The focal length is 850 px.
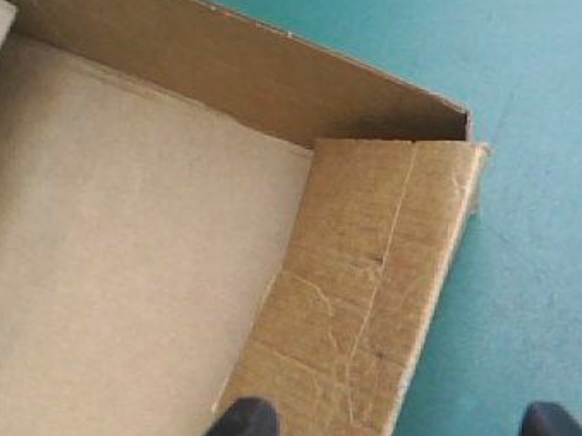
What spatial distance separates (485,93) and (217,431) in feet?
0.937

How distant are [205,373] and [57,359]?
61mm

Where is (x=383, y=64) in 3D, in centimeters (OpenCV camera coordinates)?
(4.1, -6.8, 37.6)

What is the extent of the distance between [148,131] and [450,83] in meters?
0.133

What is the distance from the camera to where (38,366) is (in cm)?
36.4

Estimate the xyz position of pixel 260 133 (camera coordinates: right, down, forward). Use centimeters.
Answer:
(-1.3, -3.7, 37.2)

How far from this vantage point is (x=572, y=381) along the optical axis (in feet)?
1.101

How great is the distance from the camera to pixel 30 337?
367mm

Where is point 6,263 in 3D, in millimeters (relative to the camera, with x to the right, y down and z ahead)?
(-118, 19, 374)

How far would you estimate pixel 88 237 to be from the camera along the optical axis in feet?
1.221

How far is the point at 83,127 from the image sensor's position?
381mm

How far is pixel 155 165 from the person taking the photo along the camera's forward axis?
0.375 m

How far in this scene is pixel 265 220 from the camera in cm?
36.5

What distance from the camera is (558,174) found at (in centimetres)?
35.3

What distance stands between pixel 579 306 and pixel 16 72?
261 millimetres

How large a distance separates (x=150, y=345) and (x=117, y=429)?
0.036 meters

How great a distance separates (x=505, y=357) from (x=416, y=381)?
38 millimetres

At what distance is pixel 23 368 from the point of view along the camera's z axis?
364mm
